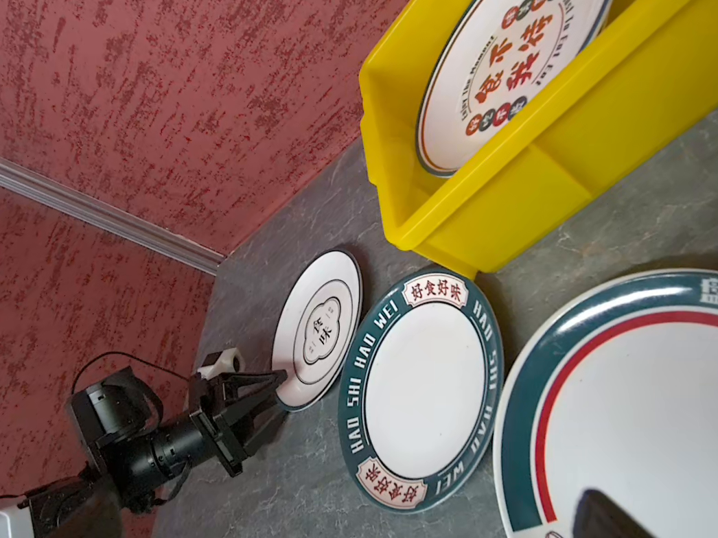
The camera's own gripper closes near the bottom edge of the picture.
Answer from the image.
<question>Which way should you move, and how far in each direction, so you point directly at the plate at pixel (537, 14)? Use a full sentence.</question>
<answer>To face the plate at pixel (537, 14) head-on, the hand should translate 6.3 inches right and 3.3 inches up.</answer>
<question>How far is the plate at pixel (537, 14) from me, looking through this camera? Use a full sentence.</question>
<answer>The estimated depth of the plate at pixel (537, 14) from the camera is 14.1 inches.</answer>
